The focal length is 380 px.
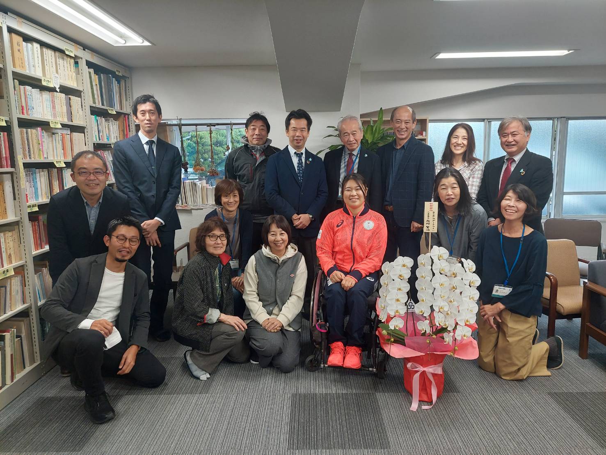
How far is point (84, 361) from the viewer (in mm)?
2082

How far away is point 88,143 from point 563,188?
6.39 metres

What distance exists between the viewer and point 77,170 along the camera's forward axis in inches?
94.9

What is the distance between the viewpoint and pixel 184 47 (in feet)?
12.3

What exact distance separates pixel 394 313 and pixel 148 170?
213cm

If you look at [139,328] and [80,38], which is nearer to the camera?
[139,328]

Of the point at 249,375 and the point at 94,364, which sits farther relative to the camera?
the point at 249,375

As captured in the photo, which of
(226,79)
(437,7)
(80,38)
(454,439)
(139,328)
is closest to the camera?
(454,439)

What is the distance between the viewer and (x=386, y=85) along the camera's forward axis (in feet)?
16.4

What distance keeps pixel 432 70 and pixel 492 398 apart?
4.16 meters

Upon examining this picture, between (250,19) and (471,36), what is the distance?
211 cm

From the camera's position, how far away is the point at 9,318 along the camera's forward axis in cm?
258

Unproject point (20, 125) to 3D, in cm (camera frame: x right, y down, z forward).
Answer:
(-214, -77, 286)

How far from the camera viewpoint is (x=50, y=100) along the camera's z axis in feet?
9.77

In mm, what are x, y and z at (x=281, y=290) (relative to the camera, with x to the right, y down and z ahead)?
(-154, 452, 2727)

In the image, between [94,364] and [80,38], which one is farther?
[80,38]

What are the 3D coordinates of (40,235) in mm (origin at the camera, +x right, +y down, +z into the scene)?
(-1966, 60, 2820)

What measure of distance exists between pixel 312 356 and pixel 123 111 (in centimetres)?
345

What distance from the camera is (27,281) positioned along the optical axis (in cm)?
256

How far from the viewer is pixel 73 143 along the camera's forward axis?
10.7 ft

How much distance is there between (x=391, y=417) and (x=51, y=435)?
1.82 meters

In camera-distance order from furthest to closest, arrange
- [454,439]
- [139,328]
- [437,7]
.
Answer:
[437,7] → [139,328] → [454,439]

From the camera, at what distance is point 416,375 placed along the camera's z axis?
84.0 inches
